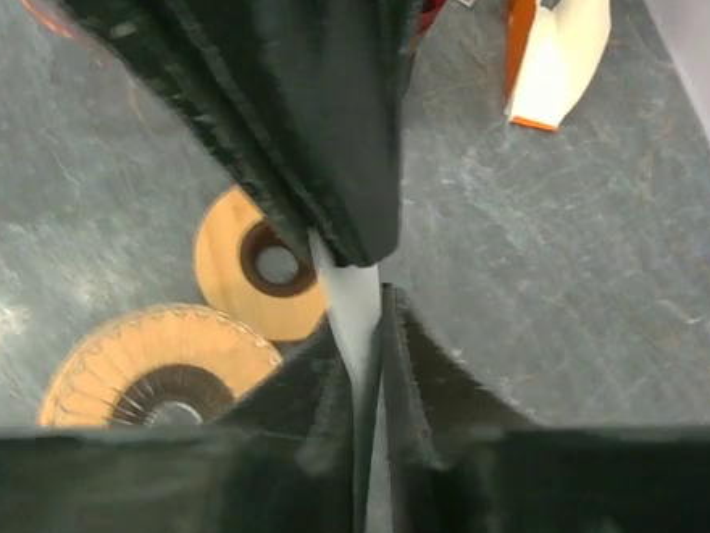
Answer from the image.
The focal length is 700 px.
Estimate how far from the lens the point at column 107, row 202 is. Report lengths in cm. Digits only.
50.3
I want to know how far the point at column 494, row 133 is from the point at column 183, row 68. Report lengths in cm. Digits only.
55.3
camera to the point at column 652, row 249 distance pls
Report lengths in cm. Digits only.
61.1
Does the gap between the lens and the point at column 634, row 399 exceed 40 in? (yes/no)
no
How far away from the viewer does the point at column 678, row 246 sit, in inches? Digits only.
24.4
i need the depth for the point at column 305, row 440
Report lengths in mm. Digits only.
75
